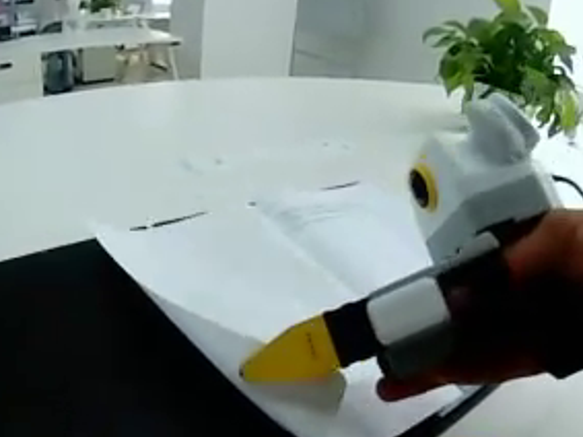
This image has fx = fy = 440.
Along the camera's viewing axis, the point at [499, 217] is 194 millimeters out.
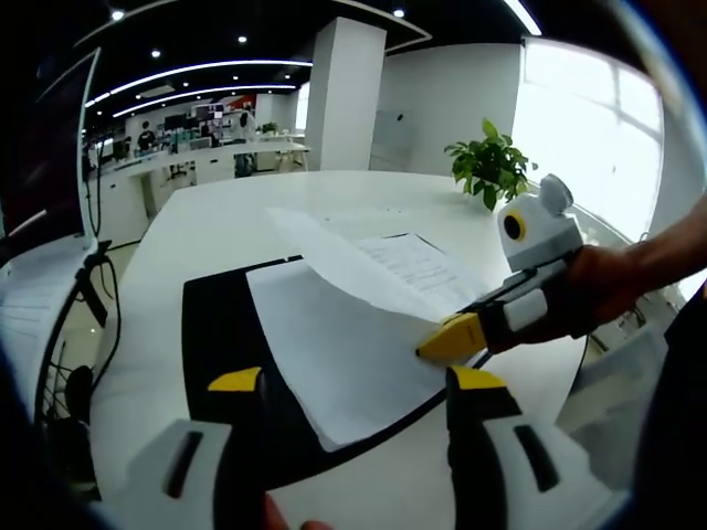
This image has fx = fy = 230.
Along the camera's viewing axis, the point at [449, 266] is 419 millimeters out.
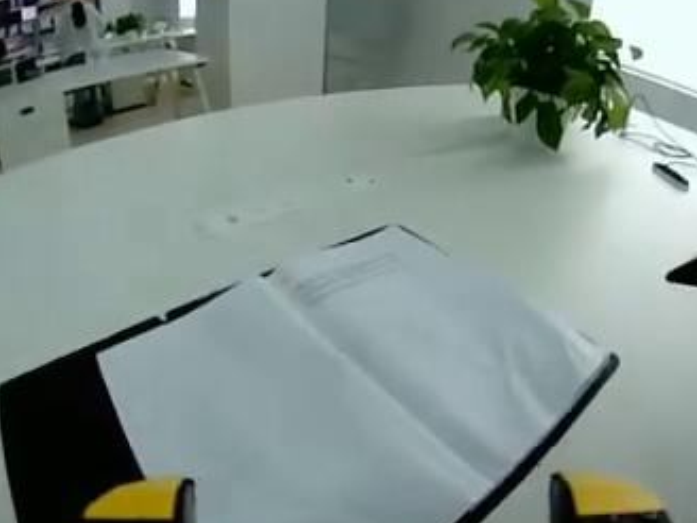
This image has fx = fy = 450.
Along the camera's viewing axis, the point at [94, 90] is 3737 millimeters out.
